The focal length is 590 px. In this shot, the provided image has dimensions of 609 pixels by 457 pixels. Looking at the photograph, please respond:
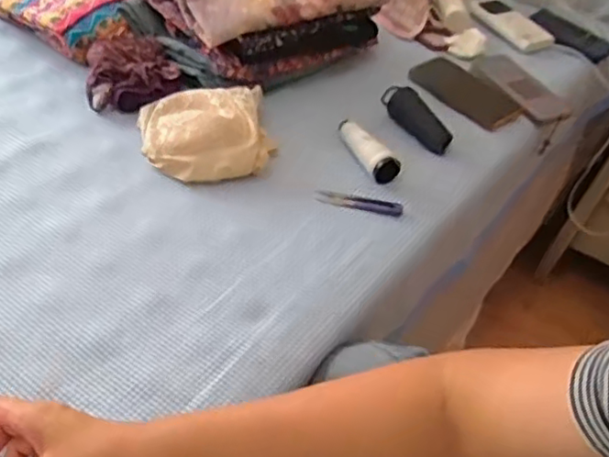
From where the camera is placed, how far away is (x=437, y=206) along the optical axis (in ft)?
2.58

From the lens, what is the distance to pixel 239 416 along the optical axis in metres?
0.40

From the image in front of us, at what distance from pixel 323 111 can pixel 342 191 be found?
150 mm

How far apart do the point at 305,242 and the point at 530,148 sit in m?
0.47

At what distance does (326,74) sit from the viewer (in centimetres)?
95.0

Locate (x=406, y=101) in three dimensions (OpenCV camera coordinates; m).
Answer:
(0.145, -0.183, 0.935)

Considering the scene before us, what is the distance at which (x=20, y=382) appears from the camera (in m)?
0.49

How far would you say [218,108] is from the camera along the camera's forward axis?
768 millimetres

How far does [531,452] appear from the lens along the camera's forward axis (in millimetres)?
374

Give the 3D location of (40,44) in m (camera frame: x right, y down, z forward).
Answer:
(-0.391, -0.271, 0.873)

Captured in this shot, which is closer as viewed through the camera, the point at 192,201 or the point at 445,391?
the point at 445,391

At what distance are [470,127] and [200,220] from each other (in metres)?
0.43

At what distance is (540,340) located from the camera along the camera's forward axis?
1.30m

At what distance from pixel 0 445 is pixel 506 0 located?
44.93 inches

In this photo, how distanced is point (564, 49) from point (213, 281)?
80.0 cm

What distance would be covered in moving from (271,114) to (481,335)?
0.75m

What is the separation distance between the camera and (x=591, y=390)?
1.072 ft

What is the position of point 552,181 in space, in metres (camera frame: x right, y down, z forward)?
(0.466, -0.083, 1.230)

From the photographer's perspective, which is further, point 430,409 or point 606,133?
point 606,133

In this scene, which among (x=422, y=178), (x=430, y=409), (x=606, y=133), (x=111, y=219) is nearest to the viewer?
(x=430, y=409)

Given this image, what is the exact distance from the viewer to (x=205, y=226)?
671 millimetres

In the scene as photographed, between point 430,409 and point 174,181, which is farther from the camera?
point 174,181

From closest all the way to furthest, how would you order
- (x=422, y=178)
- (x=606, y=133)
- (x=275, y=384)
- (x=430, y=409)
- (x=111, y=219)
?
1. (x=430, y=409)
2. (x=275, y=384)
3. (x=111, y=219)
4. (x=422, y=178)
5. (x=606, y=133)
